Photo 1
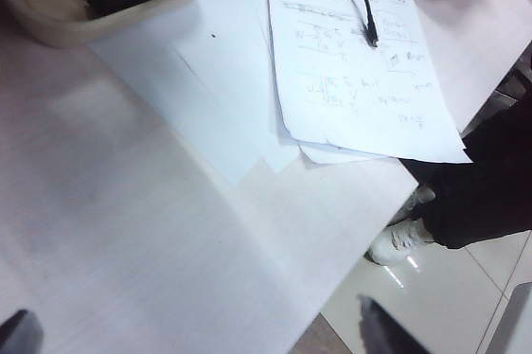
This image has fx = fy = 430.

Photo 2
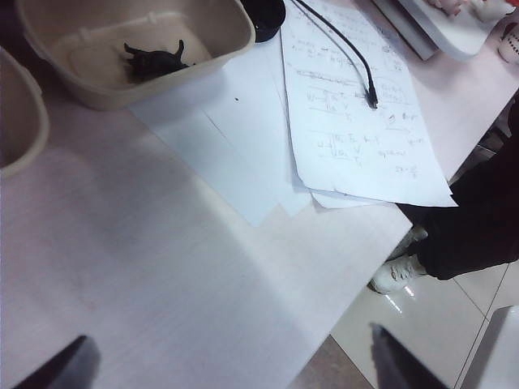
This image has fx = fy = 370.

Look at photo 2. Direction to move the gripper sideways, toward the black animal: left.
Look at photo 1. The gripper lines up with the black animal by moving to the left.
